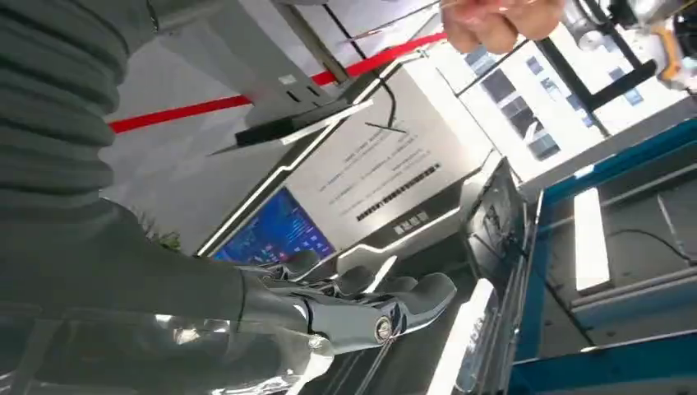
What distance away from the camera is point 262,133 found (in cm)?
102.6
